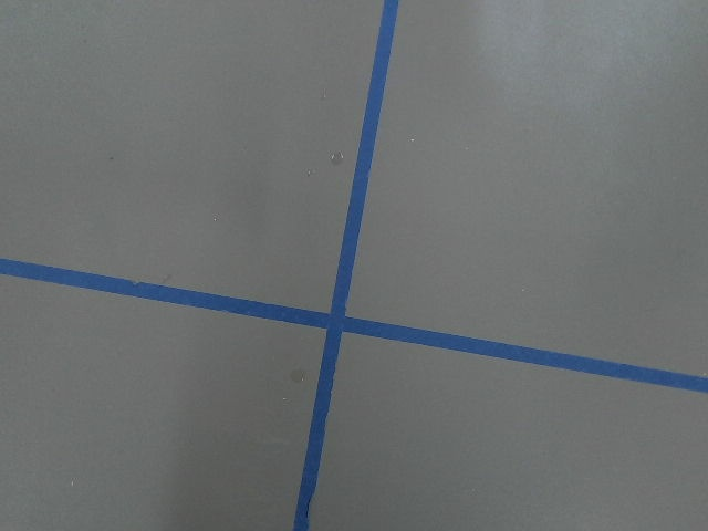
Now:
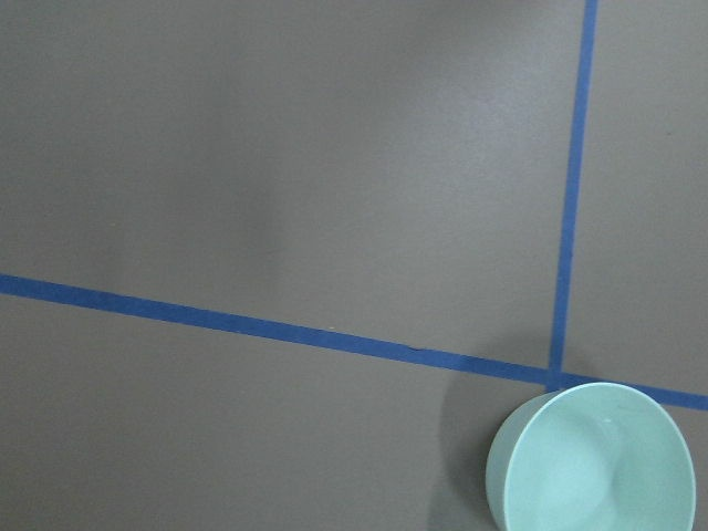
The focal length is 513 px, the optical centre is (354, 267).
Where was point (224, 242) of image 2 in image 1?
[609, 302]
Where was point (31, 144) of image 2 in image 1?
[455, 225]
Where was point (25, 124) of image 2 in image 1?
[450, 208]
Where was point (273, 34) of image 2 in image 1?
[641, 112]
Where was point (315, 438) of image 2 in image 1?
[691, 468]
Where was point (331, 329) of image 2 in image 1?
[701, 375]
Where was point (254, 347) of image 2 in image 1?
[639, 391]
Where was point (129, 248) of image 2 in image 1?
[536, 309]
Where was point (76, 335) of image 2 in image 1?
[500, 381]
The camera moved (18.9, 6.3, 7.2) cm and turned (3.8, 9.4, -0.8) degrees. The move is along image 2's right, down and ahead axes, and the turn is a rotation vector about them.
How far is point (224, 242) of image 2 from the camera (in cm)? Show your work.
Match in image 1: (609, 302)
Lens distortion: small
Without the rotation = (609, 302) rotated by (-3.8, -9.4, 0.8) degrees = (512, 336)
Disparity in x = 512 - 224 = 288 px
Pixels from centre = 512 - 354 = 158 px
Depth = (focal length × move right - pixels from centre × move ahead) / disparity = (513 × 18.9 - 158 × 7.2) / 288 = (9695.7 - 1137.6) / 288 = 8558.1 / 288 = 29.7 cm
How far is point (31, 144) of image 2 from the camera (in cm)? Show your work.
Match in image 1: (455, 225)
Lens distortion: small
Without the rotation = (455, 225) rotated by (-3.8, -9.4, 0.8) degrees = (370, 260)
Disparity in x = 370 - 31 = 339 px
Pixels from centre = 370 - 354 = 16 px
Depth = (focal length × move right - pixels from centre × move ahead) / disparity = (513 × 18.9 - 16 × 7.2) / 339 = (9695.7 - 115.2) / 339 = 9580.5 / 339 = 28.3 cm
